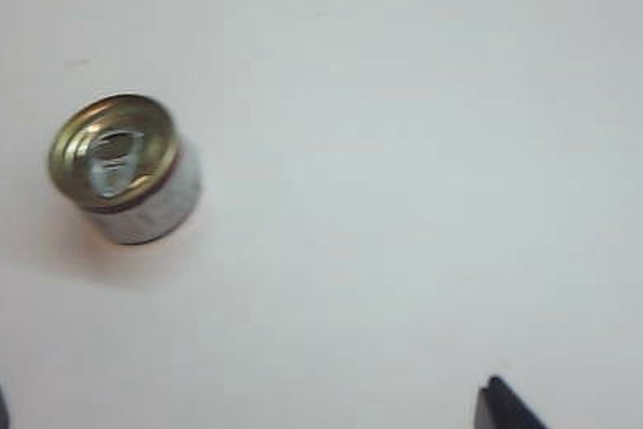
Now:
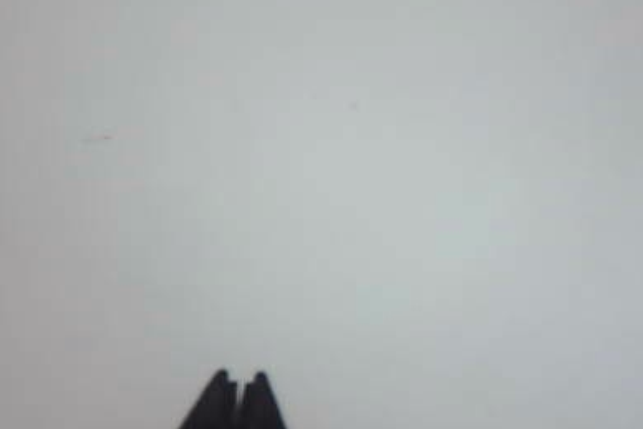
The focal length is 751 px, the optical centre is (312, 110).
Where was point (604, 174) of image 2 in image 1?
[549, 50]
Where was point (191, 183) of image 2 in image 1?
[162, 94]
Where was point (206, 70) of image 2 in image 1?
out of view
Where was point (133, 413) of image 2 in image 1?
[114, 293]
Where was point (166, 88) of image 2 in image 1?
[136, 15]
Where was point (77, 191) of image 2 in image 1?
[56, 111]
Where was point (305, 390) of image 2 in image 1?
[272, 259]
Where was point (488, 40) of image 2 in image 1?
out of view
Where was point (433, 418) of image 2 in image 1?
[390, 272]
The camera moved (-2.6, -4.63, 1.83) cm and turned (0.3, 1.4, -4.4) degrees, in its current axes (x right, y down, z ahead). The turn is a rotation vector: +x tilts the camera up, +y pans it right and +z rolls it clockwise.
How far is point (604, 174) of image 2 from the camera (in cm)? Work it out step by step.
In image 1: (549, 50)
Lens distortion: small
Without the rotation = (549, 50) rotated by (-0.3, -1.4, 4.4) degrees = (533, 72)
Shift in y = 72 - 174 = -102 px
Pixels from centre = 72 - 110 = -38 px
Depth = (focal length * move down - pixels from centre * move ahead) / shift = (751 * (-4.63) - (-38) * 1.83) / (-102) = (-3477.13 - (-69.54)) / (-102) = -3407.59 / (-102) = 33.4 cm
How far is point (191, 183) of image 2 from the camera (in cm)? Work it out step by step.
In image 1: (162, 94)
Lens distortion: small
Without the rotation = (162, 94) rotated by (-0.3, -1.4, 4.4) degrees = (144, 86)
Shift in y = 86 - 183 = -97 px
Pixels from centre = 86 - 110 = -24 px
Depth = (focal length * move down - pixels from centre * move ahead) / shift = (751 * (-4.63) - (-24) * 1.83) / (-97) = (-3477.13 - (-43.92)) / (-97) = -3433.21 / (-97) = 35.4 cm
